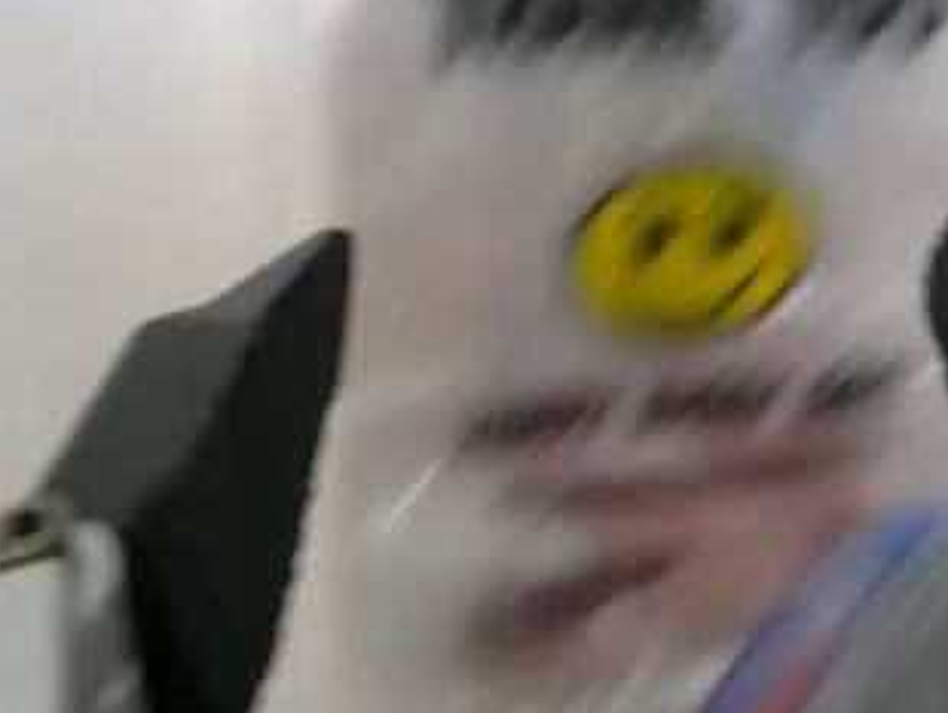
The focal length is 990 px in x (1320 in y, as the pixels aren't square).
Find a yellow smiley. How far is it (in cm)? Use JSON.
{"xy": [695, 249], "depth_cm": 44.9}
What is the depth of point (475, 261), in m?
0.418
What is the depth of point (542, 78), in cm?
41.2
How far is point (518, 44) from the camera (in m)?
0.403
